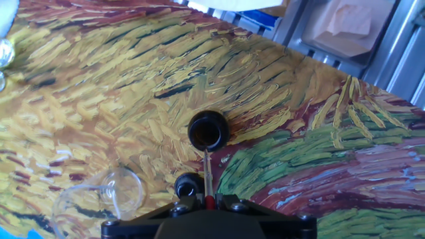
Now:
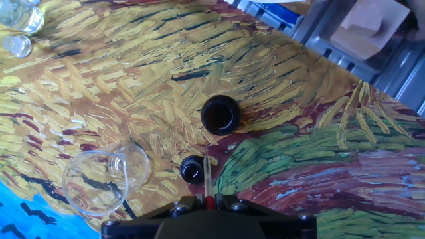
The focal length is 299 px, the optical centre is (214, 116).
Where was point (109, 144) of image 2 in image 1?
[99, 171]
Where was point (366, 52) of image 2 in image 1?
[351, 51]
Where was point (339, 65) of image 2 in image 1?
[324, 63]
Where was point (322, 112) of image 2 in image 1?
[313, 113]
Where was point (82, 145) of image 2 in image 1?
[70, 175]
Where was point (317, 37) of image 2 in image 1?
[299, 39]
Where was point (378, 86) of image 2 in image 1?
[368, 80]
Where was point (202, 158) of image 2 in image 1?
[196, 174]
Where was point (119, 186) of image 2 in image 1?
[114, 213]
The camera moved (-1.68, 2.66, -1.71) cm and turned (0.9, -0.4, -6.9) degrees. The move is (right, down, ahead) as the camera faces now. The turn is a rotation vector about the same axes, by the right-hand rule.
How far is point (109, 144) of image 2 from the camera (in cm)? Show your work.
In image 1: (99, 171)
Lens distortion: small
Corrected for the turn = (99, 171) rotated by (-0.9, 0.4, 6.9) degrees = (95, 162)
Shift in y = 162 − 144 = 18 px
Pixels from centre = 162 − 116 = 46 px
Depth = (focal length × move down − pixels from centre × move ahead) / shift = (299 × 2.66 − 46 × (-1.71)) / 18 = (795.34 − (-78.66)) / 18 = 874 / 18 = 48.6 cm
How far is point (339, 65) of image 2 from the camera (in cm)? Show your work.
In image 1: (324, 63)
Lens distortion: small
Corrected for the turn = (324, 63) rotated by (-0.9, 0.4, 6.9) degrees = (331, 81)
Shift in y = 81 − 65 = 16 px
Pixels from centre = 81 − 116 = -35 px
Depth = (focal length × move down − pixels from centre × move ahead) / shift = (299 × 2.66 − (-35) × (-1.71)) / 16 = (795.34 − 59.85) / 16 = 735.49 / 16 = 46.0 cm
